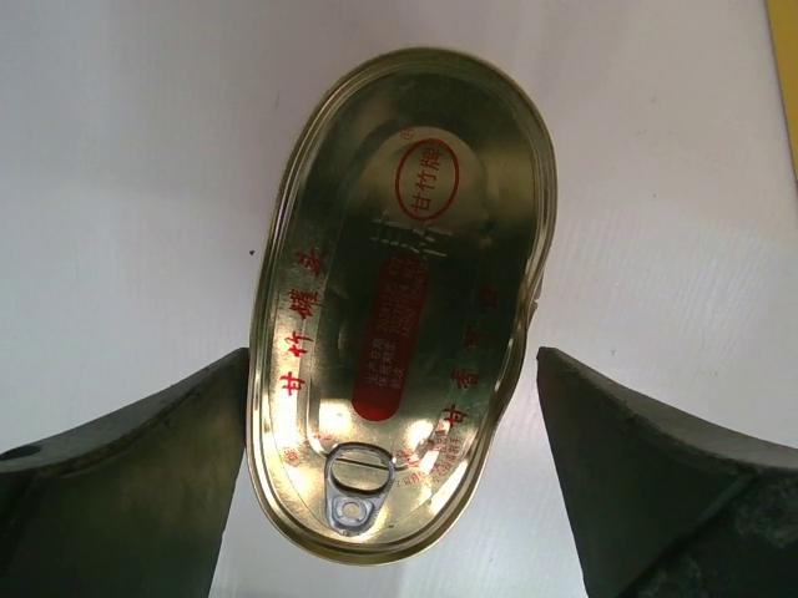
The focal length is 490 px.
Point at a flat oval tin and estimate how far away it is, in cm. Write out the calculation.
Location: (399, 312)
Edge pixels: (261, 274), (525, 337)
Span in pixels = sqrt((525 - 261)^2 + (337 - 274)^2) = 271 px
Physical span ≈ 7.2 cm
Distance = focal length * physical span / span in pixels = 490 * 7.2 / 271 = 13.0 cm
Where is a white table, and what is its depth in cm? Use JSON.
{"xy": [112, 188], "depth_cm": 19.9}
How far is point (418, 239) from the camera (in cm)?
12.3
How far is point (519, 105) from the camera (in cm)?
11.0
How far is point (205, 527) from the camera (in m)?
0.108
